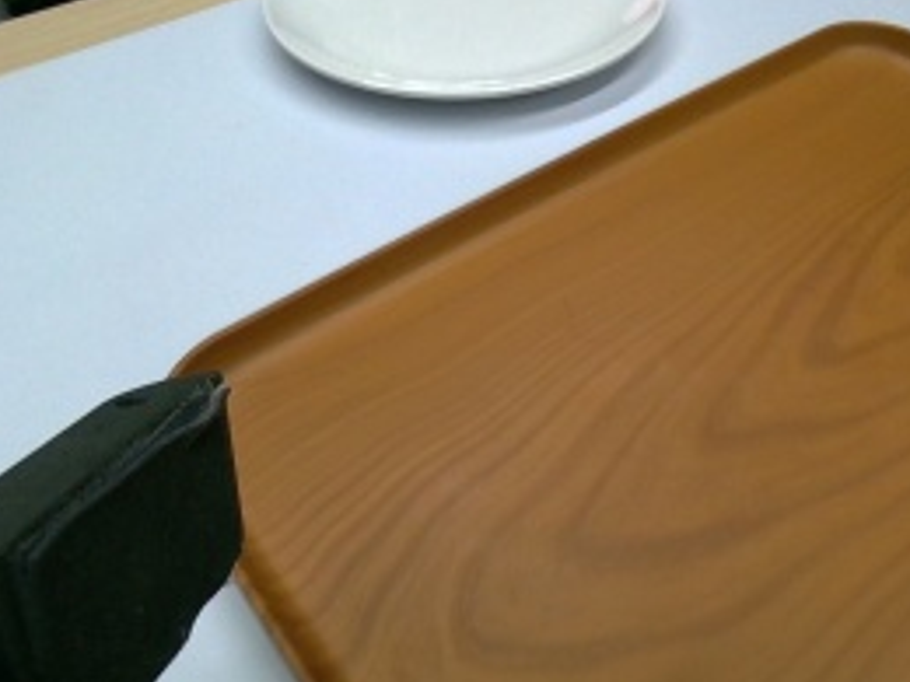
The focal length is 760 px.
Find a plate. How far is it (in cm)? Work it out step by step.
Pixel: (428, 40)
Edge pixels: (274, 38), (645, 38)
Size in the image = 645 - 274 = 371 px
Real size ≈ 17.7 cm
Depth = focal length * real size / size in the image = 760 * 17.7 / 371 = 36.3 cm
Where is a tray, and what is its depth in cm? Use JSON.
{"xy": [607, 417], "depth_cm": 23.5}
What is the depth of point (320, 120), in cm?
33.7
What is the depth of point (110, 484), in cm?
6.8
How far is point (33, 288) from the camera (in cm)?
27.1
